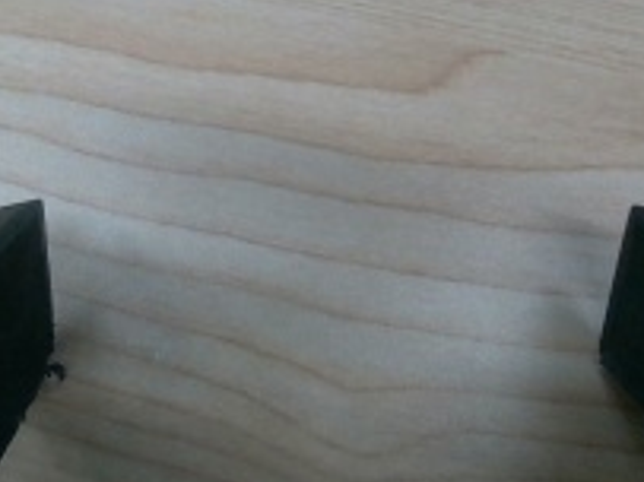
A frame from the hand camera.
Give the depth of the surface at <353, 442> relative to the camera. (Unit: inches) Roughly 4 in.
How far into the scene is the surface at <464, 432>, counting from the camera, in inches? Roughly 4 in.
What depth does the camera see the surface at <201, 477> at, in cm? Roughly 9 cm.
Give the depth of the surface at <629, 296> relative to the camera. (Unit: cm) Roughly 9 cm.
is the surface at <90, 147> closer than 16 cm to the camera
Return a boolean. True
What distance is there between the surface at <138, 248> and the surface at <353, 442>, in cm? Roughly 4 cm.
